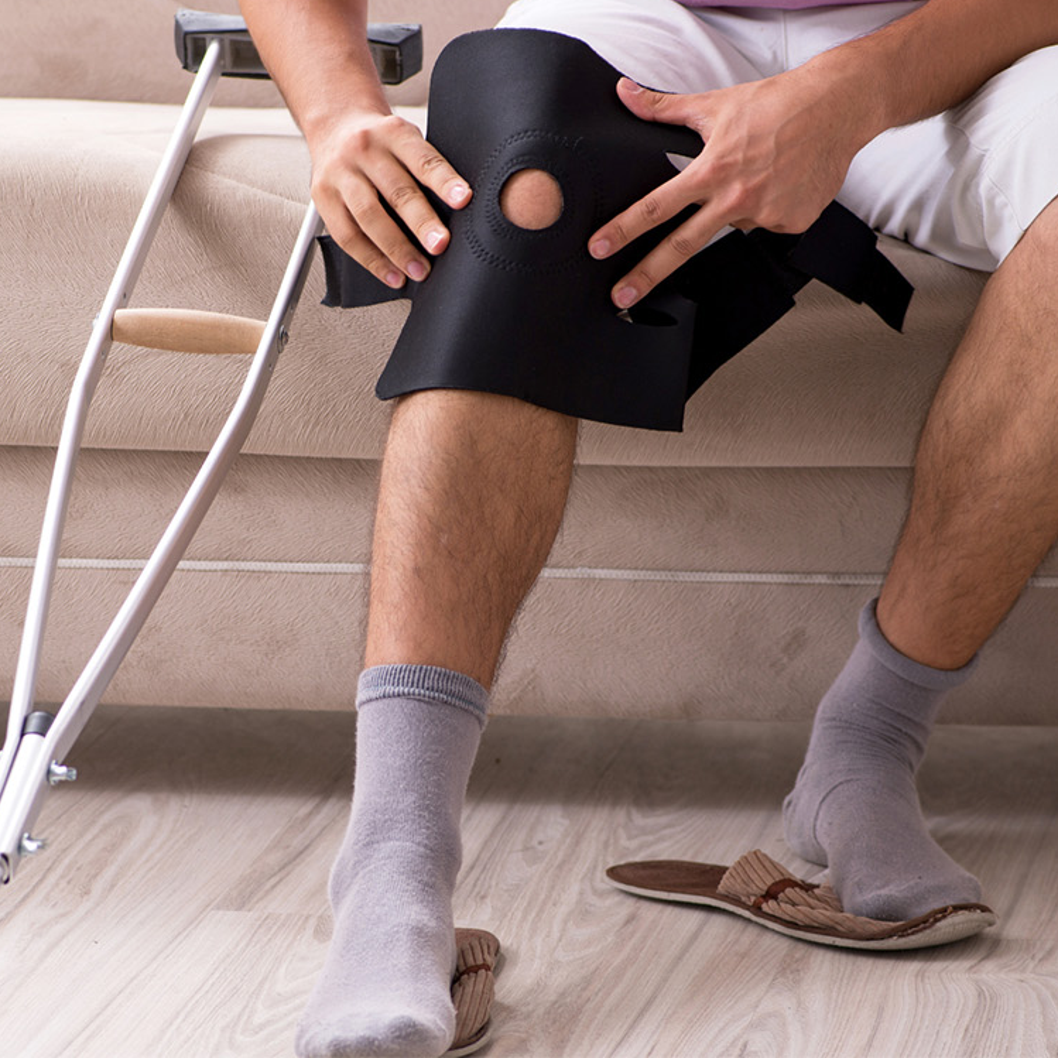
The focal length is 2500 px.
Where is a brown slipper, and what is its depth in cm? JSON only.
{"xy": [791, 903], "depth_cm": 150.3}
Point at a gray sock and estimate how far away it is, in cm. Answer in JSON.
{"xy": [876, 786], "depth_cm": 153.7}
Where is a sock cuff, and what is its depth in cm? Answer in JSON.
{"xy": [423, 687], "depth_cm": 136.9}
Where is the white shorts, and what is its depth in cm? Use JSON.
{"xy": [930, 157], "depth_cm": 154.8}
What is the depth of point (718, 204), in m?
1.40
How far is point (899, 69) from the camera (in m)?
1.46
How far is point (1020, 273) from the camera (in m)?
1.47
